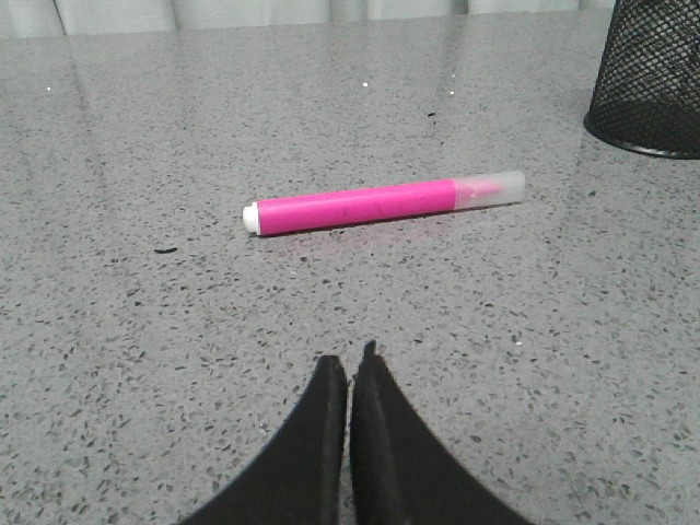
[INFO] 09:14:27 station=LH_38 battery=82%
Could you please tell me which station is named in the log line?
The station in the log line is LH_38.
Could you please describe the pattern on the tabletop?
The tabletop is grey with fine dark and light speckles, a bit like granite.
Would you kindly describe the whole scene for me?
A bright pink pen with a translucent cap lies on a speckled grey surface. Part of a black mesh container is visible at the upper right, and dark gripper fingers reach in from the bottom. A strip of pale tiles runs along the top edge.
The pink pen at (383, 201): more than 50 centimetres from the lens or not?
no
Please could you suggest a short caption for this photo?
Pink pen on a speckled grey surface
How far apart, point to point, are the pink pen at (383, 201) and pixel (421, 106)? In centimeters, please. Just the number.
15
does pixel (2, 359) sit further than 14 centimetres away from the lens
yes
